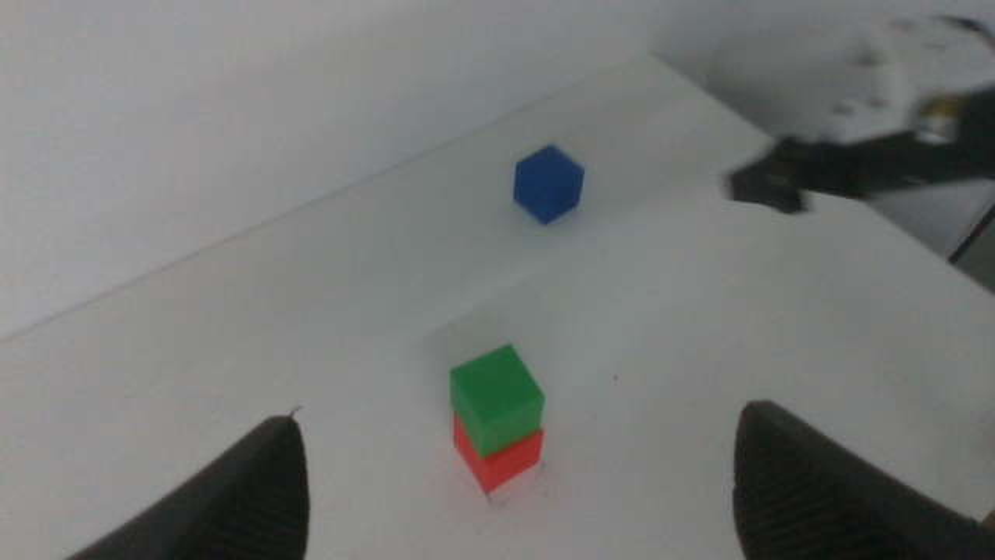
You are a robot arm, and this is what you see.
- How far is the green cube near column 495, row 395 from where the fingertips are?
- I'd put it at 37.0 cm.
